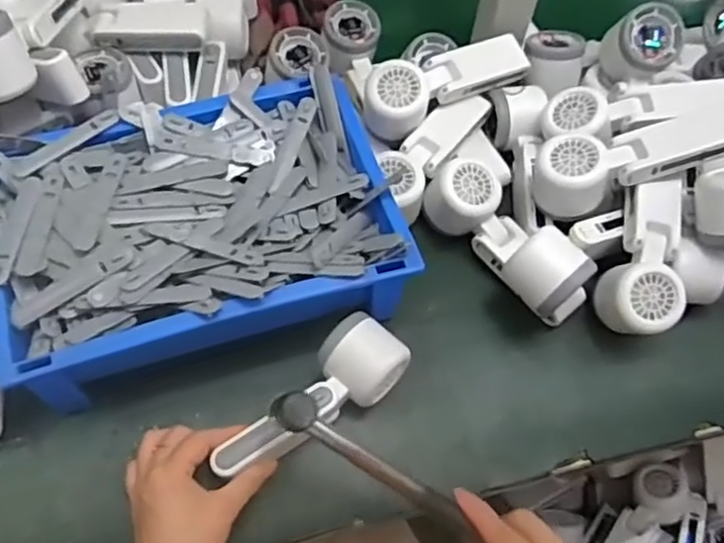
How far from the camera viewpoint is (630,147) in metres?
0.556

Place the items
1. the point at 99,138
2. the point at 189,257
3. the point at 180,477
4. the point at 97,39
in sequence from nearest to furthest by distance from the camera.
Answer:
the point at 180,477 → the point at 189,257 → the point at 99,138 → the point at 97,39

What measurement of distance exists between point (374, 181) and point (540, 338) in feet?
0.633

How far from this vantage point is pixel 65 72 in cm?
54.7

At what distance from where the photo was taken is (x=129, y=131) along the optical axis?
0.551 m

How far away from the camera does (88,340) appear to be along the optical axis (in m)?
0.454

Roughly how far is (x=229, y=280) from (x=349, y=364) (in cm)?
10.9

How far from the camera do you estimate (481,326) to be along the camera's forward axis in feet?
1.845

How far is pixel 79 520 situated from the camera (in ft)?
1.514

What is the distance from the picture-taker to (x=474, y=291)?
58.0 cm

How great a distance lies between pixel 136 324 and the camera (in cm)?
46.1

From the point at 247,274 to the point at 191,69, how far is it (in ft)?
0.817

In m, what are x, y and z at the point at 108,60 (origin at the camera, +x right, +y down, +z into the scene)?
(-0.229, -0.189, 0.609)

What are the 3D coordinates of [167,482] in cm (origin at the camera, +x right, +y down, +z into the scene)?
(-12.9, 14.1, 42.8)

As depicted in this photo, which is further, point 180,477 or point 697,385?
point 697,385

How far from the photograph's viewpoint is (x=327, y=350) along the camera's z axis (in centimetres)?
50.2

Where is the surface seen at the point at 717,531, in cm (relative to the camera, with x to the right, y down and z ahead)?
(41.2, 30.3, 75.1)

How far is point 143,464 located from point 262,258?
17.1 centimetres

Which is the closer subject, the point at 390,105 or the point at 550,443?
the point at 550,443

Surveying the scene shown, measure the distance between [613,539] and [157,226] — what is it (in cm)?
59.9

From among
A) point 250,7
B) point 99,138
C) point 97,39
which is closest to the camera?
point 99,138

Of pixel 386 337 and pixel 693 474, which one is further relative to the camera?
pixel 693 474

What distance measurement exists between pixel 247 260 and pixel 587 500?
1.968 ft
